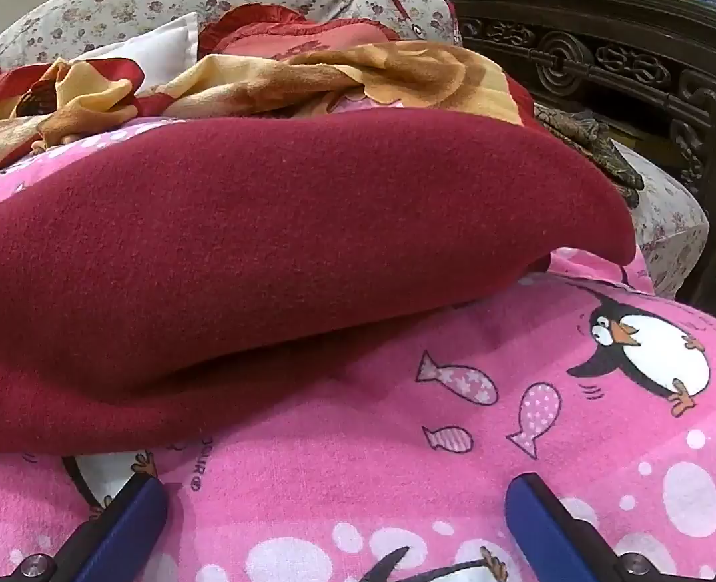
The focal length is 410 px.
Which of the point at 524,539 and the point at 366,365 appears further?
the point at 366,365

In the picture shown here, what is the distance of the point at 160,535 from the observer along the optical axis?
0.082 meters

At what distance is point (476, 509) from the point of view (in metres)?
0.088

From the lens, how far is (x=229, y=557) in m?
0.076

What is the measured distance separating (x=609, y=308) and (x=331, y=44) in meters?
0.681

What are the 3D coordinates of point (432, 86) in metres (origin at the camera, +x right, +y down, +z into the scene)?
(0.059, -0.162, 0.290)

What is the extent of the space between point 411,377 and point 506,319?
0.036 metres

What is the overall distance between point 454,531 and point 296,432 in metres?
0.049

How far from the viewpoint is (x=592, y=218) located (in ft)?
0.357

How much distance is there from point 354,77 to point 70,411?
0.317 metres

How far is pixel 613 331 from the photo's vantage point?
113mm

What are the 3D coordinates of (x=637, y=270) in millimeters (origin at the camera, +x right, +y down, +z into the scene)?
(226, -27, 278)

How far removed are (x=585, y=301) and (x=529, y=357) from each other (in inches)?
1.25

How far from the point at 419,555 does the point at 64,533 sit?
10.2 cm

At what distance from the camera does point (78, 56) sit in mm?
567

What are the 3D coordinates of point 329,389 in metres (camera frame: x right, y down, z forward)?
(-0.008, 0.028, 0.113)

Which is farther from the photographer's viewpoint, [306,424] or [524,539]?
[306,424]

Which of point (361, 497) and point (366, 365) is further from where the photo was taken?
point (366, 365)

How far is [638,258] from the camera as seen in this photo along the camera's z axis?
27.9 centimetres

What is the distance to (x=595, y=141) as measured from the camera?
0.398 m

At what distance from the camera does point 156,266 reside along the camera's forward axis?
0.086 metres
